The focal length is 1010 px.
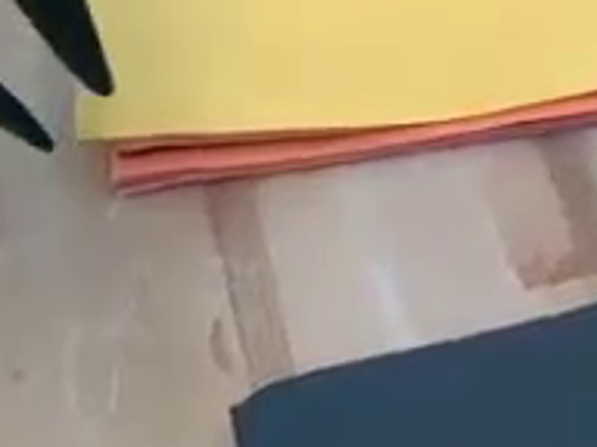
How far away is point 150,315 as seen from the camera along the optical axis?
1.024 ft

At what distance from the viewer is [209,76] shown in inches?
14.45

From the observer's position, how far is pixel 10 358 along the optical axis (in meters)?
0.307

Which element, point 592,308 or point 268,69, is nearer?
point 592,308

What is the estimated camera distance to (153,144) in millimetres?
343

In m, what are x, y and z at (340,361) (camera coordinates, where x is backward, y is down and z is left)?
(-0.296, 0.041, -0.013)

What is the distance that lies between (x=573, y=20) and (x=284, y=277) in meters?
0.148

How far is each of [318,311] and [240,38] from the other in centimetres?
11.7

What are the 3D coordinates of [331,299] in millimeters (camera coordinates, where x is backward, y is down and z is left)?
(-310, 24, -11)

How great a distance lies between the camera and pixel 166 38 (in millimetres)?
379

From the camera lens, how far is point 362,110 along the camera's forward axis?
350mm

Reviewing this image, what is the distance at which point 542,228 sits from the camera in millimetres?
319

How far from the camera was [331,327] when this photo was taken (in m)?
0.303

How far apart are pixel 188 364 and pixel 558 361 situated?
0.357ft

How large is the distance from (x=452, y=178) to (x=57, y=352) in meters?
0.135

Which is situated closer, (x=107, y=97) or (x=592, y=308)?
(x=592, y=308)

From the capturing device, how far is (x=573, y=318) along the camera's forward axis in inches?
11.70

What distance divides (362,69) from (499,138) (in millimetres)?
55

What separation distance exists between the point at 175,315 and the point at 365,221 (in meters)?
0.067

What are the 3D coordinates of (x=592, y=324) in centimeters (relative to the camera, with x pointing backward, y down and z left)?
(-29.5, 3.0, -8.9)
